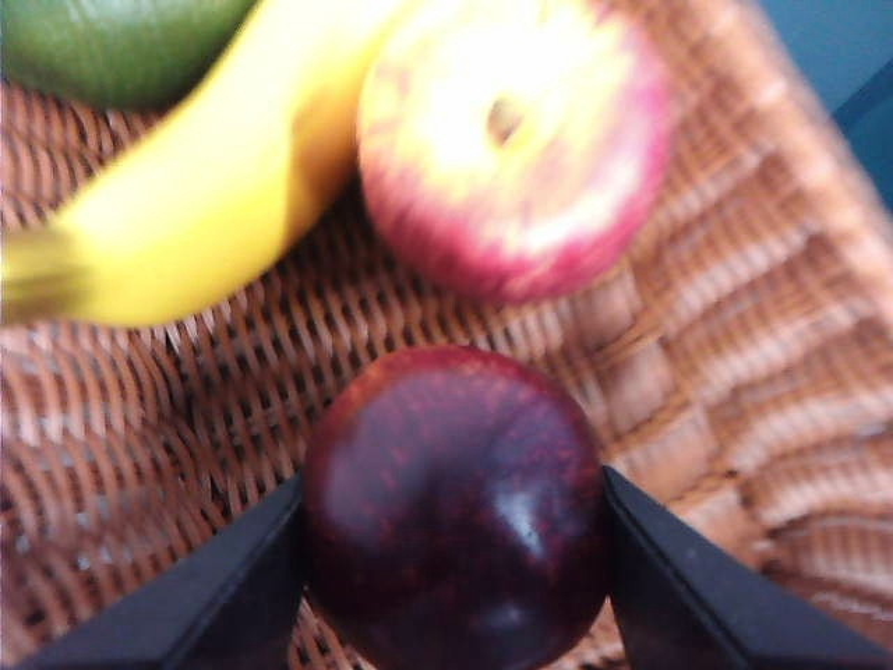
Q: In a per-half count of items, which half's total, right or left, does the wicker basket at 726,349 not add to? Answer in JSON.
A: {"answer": "left"}
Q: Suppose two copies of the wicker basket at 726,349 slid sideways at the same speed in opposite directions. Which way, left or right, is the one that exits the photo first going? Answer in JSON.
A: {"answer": "right"}
